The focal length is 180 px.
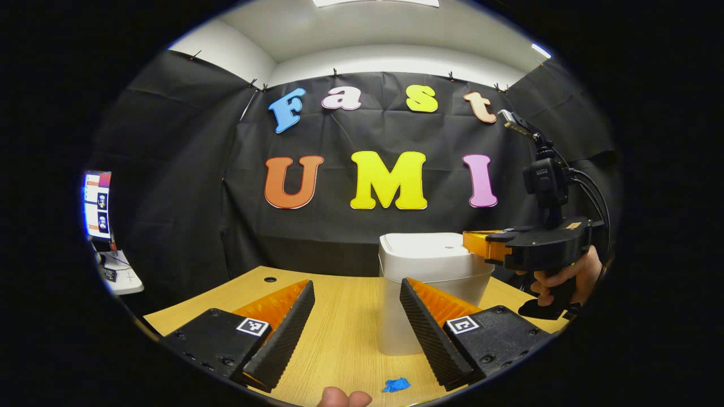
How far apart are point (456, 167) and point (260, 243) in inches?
40.99

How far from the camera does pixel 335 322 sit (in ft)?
1.28

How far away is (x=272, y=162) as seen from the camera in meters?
0.84

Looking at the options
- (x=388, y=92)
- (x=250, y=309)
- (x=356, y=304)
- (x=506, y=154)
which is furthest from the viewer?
(x=388, y=92)

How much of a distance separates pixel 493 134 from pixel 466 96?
36.2 centimetres

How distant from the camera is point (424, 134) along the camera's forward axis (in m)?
0.82

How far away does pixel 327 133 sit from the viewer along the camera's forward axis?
860 millimetres

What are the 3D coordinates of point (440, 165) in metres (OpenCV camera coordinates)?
(0.385, -0.226, 0.778)

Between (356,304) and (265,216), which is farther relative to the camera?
(265,216)

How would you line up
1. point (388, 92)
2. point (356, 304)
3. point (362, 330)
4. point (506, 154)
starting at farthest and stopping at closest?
1. point (388, 92)
2. point (506, 154)
3. point (356, 304)
4. point (362, 330)

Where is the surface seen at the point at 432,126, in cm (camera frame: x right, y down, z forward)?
(38.8, -49.1, 81.5)

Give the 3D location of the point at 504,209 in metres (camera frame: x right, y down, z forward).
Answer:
(0.714, 0.010, 0.680)

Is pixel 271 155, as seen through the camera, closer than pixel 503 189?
No

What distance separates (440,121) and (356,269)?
962 mm

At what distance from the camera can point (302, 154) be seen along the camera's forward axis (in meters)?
0.86

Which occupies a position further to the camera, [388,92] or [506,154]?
[388,92]

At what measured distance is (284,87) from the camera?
0.90m

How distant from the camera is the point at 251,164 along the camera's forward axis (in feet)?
2.69

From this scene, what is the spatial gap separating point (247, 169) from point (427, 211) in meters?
0.94

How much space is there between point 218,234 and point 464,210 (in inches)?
48.45

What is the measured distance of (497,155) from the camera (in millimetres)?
711

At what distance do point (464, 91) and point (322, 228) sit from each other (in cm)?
129.7

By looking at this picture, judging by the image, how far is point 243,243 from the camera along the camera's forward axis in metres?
0.78
